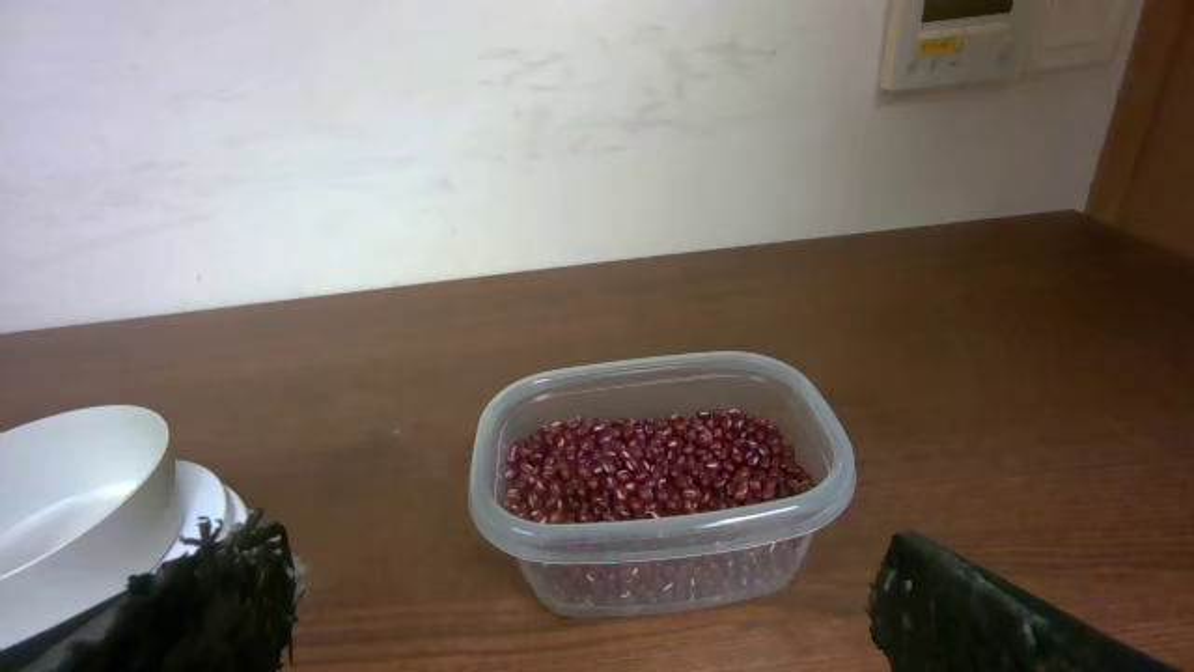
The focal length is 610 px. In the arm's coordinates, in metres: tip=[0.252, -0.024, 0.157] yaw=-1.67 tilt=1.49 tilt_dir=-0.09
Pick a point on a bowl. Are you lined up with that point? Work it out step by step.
Bowl: at (631, 568)
Where the gripper would land if lowered vertically: below the picture
Gap right in the picture ≈ 0.002 m
Gap up in the picture ≈ 0.100 m
Picture right, in the arm's axes = (cos(yaw), sin(yaw)) = (cos(-1.67), sin(-1.67)) = (-0.099, -0.995)
Picture up, in the arm's axes = (-sin(yaw), cos(yaw)) = (0.995, -0.099)
Move = gap right × picture right + gap up × picture up = 0.002 × (-0.099, -0.995) + 0.100 × (0.995, -0.099) = (0.099, -0.012) m
Target = tip + move = (0.252, -0.024) + (0.099, -0.012) = (0.351, -0.036) m
Length of the move = √(0.099² + (-0.012)²) = 0.100 m
Lined up (within 0.02 m)? 0.100 ≥ 0.02, so no
